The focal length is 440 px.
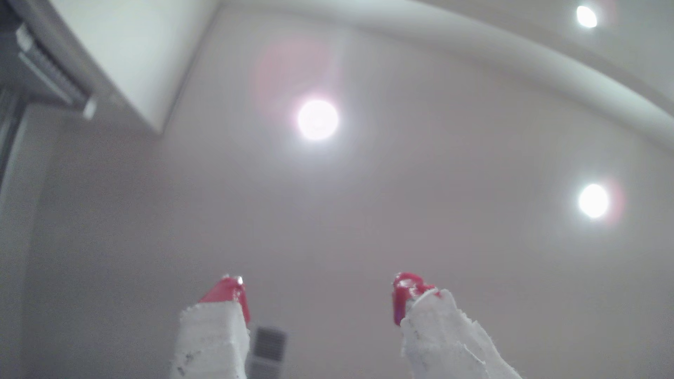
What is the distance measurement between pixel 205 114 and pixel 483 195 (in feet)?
1.554

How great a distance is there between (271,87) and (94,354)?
574 mm

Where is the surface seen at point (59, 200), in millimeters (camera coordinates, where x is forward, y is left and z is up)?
(621, 544, -4)

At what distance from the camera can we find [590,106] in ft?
2.423

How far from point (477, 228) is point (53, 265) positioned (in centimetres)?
75.9

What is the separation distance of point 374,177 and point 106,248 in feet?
1.540

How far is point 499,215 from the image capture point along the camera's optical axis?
0.679m

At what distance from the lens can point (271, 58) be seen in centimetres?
69.3

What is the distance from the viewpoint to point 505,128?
70.8cm

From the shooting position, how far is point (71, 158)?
636 millimetres

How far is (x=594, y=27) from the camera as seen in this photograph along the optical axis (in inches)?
27.36

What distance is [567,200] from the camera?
2.281 ft

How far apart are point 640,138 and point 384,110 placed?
57.9 cm

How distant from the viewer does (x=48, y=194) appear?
62.0 centimetres

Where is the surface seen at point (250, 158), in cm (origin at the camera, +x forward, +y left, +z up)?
(66.1, 16.1, 6.2)

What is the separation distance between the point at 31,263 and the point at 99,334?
0.217 meters

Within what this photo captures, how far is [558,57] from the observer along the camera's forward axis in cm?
65.1

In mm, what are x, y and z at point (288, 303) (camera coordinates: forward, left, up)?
(629, 98, -158)
